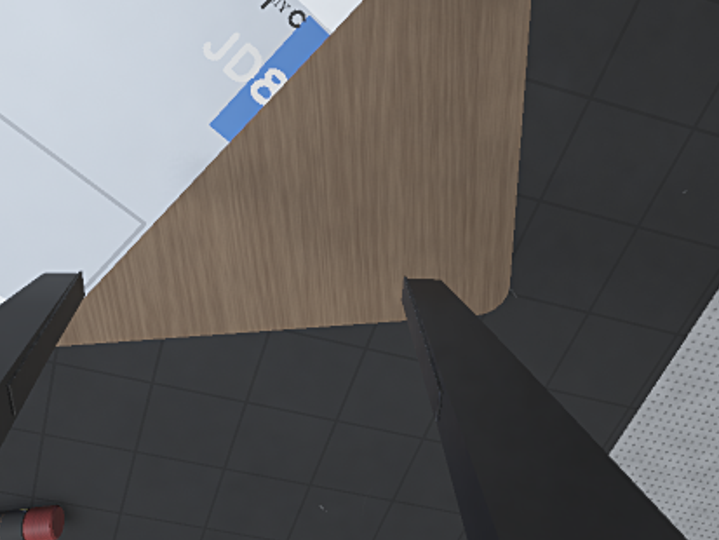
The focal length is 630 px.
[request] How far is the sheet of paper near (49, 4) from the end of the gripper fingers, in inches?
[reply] 4.8 in.
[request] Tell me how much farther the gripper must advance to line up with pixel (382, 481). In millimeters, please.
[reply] 100 mm.
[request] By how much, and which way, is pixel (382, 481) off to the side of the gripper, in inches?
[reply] 2.0 in right.
